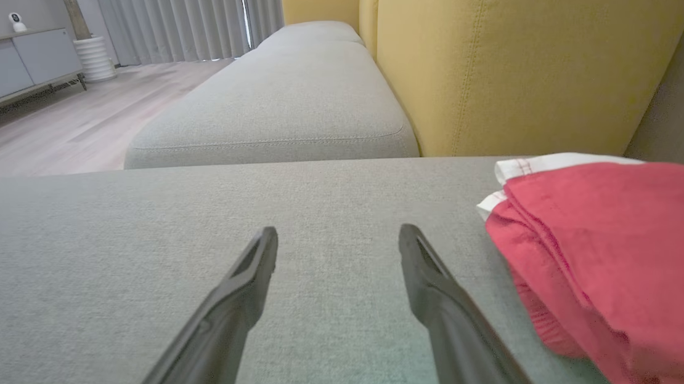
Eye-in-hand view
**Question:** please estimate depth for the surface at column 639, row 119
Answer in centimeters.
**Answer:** 45.4 cm

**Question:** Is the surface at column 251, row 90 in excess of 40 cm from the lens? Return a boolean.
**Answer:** true

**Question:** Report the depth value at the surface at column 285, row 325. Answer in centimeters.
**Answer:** 16.6 cm

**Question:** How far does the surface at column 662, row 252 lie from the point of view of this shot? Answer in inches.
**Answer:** 5.3 in

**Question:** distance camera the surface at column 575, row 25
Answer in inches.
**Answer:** 15.0 in

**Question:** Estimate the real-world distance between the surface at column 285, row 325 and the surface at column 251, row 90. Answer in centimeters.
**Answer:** 61.5 cm

